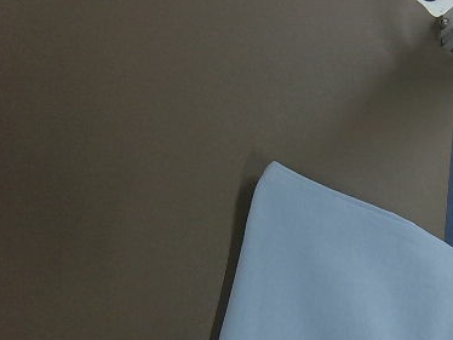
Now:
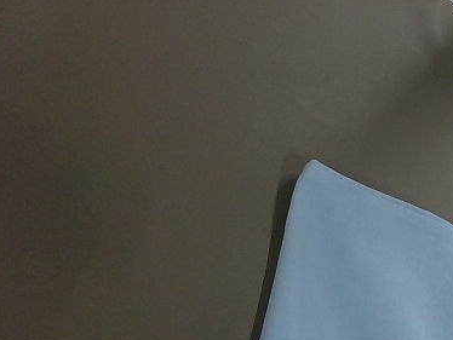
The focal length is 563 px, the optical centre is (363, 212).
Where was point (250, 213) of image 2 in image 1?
[209, 215]
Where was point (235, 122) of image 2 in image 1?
[194, 124]
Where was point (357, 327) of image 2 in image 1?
[319, 328]
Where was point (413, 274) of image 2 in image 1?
[377, 274]
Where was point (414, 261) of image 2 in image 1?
[379, 262]
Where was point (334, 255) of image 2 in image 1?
[296, 257]
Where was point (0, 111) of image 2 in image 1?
out of view
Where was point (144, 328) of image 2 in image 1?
[97, 332]
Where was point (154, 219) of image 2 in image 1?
[109, 222]
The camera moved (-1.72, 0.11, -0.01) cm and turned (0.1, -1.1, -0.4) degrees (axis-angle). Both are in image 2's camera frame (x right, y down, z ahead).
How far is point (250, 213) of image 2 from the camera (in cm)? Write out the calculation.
Match in image 1: (209, 215)
Lens distortion: small
Without the rotation = (209, 215) rotated by (-0.1, 1.1, 0.4) degrees = (221, 215)
Shift in x = 221 - 250 = -29 px
Pixels from centre = 221 - 363 = -142 px
Depth = (focal length × move right - pixels from centre × move ahead) / shift = (563 × (-1.72) - (-142) × (-0.01)) / (-29) = (-968.36 - 1.42) / (-29) = -969.78 / (-29) = 33.4 cm
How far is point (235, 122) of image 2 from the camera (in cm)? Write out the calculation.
Match in image 1: (194, 124)
Lens distortion: small
Without the rotation = (194, 124) rotated by (-0.1, 1.1, 0.4) degrees = (206, 124)
Shift in x = 206 - 235 = -29 px
Pixels from centre = 206 - 363 = -157 px
Depth = (focal length × move right - pixels from centre × move ahead) / shift = (563 × (-1.72) - (-157) × (-0.01)) / (-29) = (-968.36 - 1.57) / (-29) = -969.93 / (-29) = 33.4 cm
